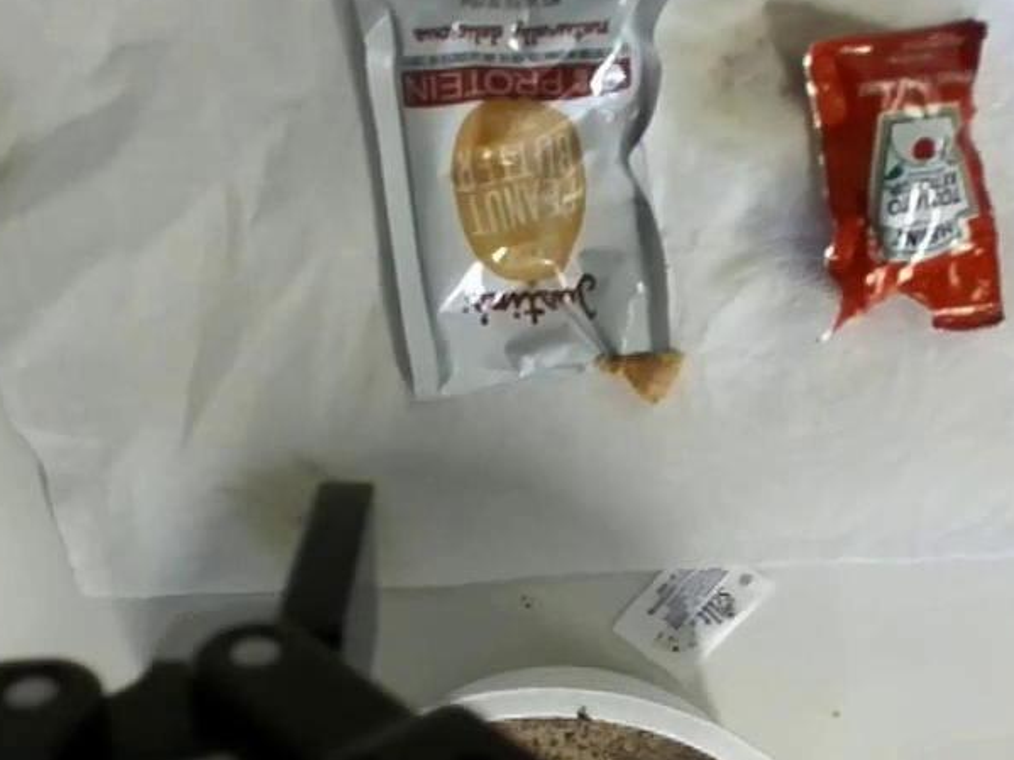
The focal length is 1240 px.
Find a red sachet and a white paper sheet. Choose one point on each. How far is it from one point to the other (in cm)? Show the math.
Red sachet: pixel (911, 224), depth ≈ 27.0 cm
White paper sheet: pixel (129, 29), depth ≈ 28.5 cm
Difference in the image plane ≈ 18.0 cm
Depth difference = 28.5 - 27.0 = 1.5 cm
Straight-line distance = √(difference in the image plane² + depth difference²) = √(18.0² + 1.5²) = 18.1 cm
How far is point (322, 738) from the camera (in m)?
0.10
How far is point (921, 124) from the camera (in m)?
0.26
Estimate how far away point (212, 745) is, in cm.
11.0
